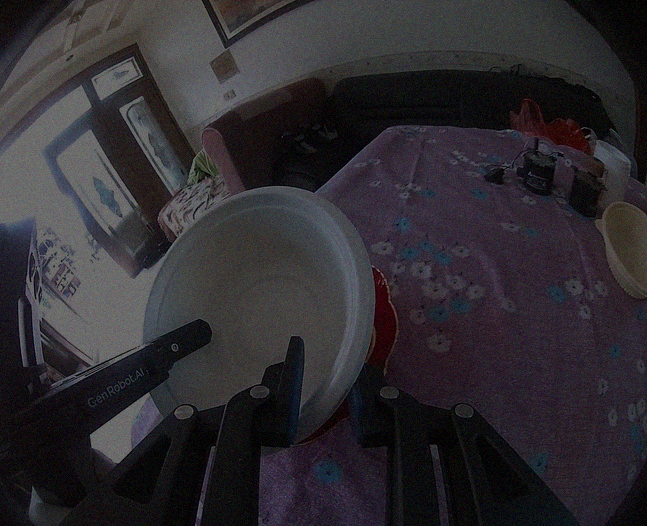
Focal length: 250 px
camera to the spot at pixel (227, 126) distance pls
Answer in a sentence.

In camera coordinates, the spot at pixel (227, 126) has a depth of 97.9 centimetres.

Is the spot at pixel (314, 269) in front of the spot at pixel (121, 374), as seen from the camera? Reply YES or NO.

NO

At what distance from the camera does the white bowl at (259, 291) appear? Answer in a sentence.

Measured from the camera, the white bowl at (259, 291) is 17.5 centimetres away.

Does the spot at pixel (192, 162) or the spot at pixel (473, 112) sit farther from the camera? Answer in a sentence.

Of the two, the spot at pixel (192, 162) and the spot at pixel (473, 112), the farther is the spot at pixel (192, 162).

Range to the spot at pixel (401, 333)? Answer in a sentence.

The spot at pixel (401, 333) appears at a camera distance of 21.6 centimetres.

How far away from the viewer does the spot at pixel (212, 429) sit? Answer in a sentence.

The distance between the lens and the spot at pixel (212, 429) is 6.4 centimetres.

